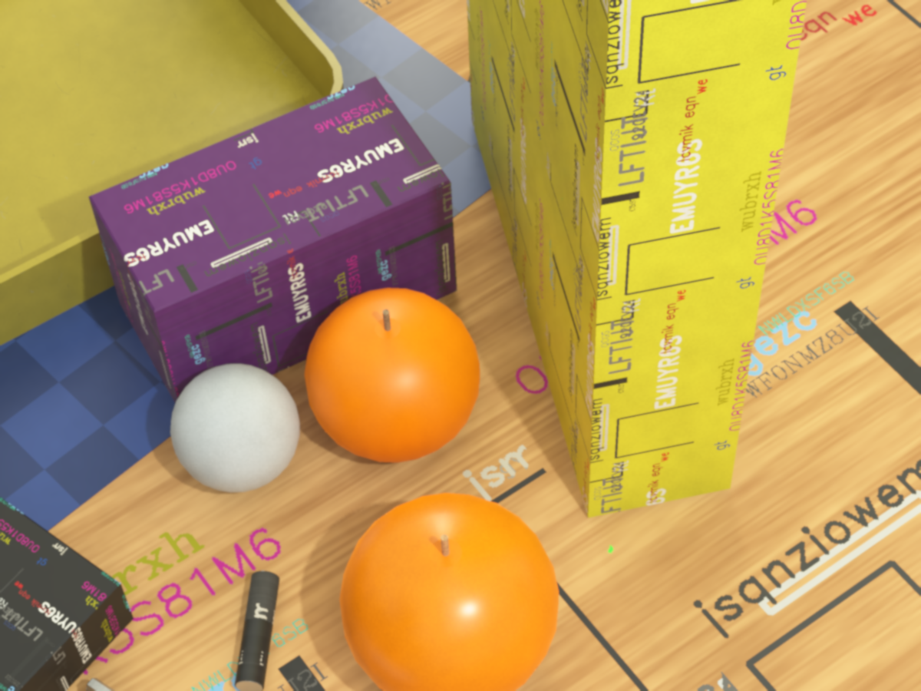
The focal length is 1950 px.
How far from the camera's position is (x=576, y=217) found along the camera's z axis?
623 millimetres

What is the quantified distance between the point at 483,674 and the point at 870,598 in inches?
6.12

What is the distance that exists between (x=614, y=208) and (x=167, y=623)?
0.245 meters

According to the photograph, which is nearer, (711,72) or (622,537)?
(711,72)

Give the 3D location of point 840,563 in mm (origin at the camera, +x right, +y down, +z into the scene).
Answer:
(139, 80, 714)

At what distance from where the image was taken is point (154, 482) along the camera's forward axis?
743 millimetres

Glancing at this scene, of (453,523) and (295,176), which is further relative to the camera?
(295,176)

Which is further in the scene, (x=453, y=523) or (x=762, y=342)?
(x=762, y=342)

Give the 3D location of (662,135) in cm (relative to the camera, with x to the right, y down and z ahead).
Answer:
(5.8, -6.0, 55.7)

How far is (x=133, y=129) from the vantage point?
0.843 m

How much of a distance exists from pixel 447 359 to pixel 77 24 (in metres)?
0.284

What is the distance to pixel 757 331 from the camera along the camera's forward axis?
2.542 feet

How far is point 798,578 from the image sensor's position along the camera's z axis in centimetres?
71.1

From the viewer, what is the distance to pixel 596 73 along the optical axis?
0.544 metres

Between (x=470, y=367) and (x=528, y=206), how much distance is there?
0.064 metres

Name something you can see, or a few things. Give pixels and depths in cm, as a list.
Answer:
- box [276, 234]: 72.1 cm

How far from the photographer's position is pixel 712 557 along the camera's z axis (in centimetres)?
71.7

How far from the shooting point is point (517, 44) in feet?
2.212
